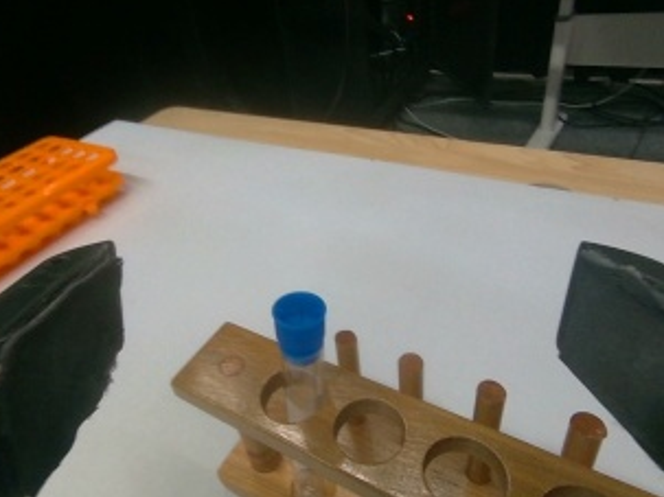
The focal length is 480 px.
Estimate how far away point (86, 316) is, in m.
0.074
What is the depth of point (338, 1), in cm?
142.5
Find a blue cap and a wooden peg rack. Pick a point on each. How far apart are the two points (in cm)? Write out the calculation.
Blue cap: pixel (299, 307), depth ~ 14.4 cm
Wooden peg rack: pixel (421, 463), depth ~ 13.8 cm
Offset across the image ~ 5.7 cm
Depth offset = 14.4 - 13.8 = 0.6 cm
Straight-line distance = sqrt(offset across the image**2 + depth offset**2) = sqrt(5.7**2 + 0.6**2) = 5.7 cm
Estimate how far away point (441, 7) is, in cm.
178.7
